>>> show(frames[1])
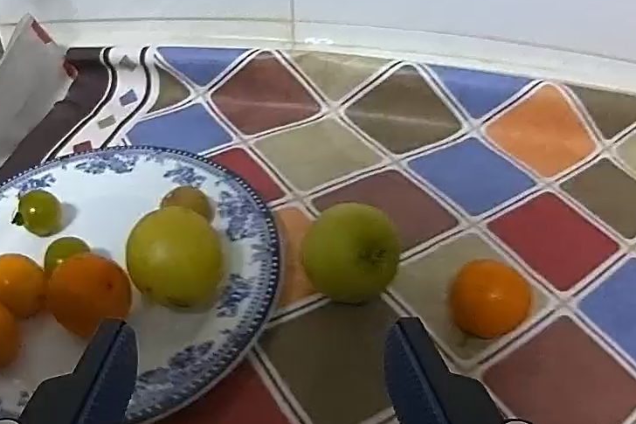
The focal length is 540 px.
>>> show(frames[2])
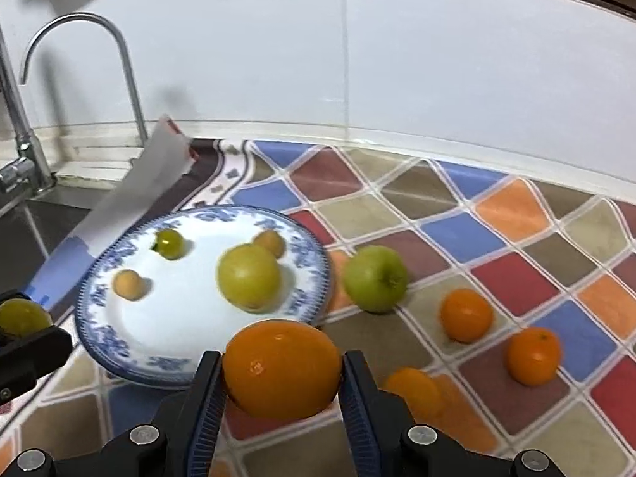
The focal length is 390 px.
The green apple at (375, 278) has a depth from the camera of 26.9 cm.
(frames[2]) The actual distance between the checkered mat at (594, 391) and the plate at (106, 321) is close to 38.4 cm.
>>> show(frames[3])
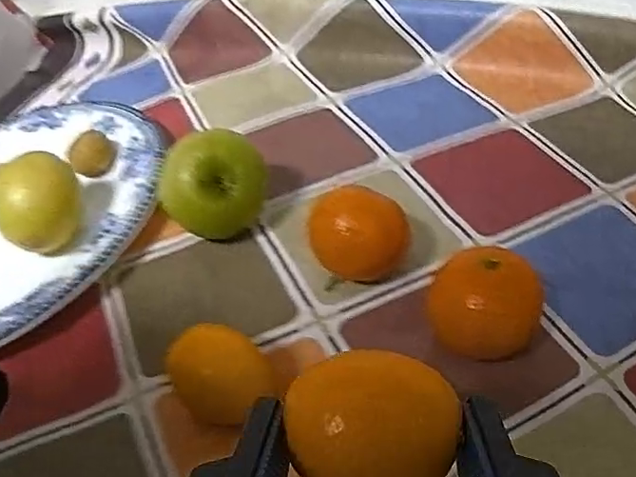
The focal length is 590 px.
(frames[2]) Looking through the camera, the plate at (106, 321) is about 29.3 cm away.
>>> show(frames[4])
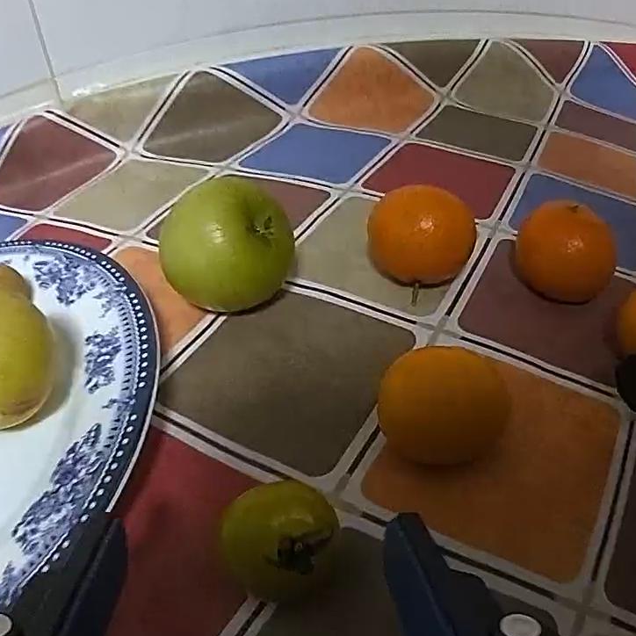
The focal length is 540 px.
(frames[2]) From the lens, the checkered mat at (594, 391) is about 20.5 cm away.
